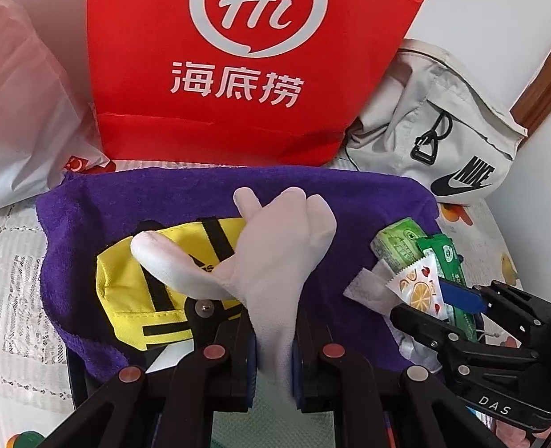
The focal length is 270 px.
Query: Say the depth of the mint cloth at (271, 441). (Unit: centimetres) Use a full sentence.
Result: From where the picture was taken, the mint cloth at (271, 441) is about 9.0cm away.
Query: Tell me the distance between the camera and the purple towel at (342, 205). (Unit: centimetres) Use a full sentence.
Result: The distance between the lens and the purple towel at (342, 205) is 26.0cm.
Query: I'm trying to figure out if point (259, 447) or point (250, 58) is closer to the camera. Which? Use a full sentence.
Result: Between point (250, 58) and point (259, 447), the nearer to the camera turns out to be point (259, 447).
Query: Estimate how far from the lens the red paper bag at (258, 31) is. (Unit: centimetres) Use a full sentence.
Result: Along the camera's viewing axis, the red paper bag at (258, 31) is 14.5cm out.
